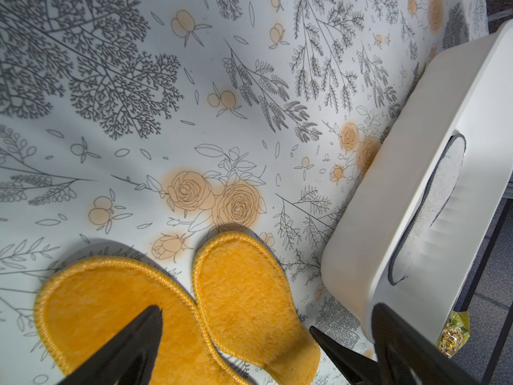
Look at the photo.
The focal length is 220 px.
What left-right and up-down translation of the end effector aligns it with the adjacent orange insole at (255, 328), leaving depth alone?
Shift 0.008 m to the left and 0.113 m down.

How far is the adjacent orange insole at (255, 328) beyond where the jaws currently end, along the gripper axis?
Roughly 0.066 m.

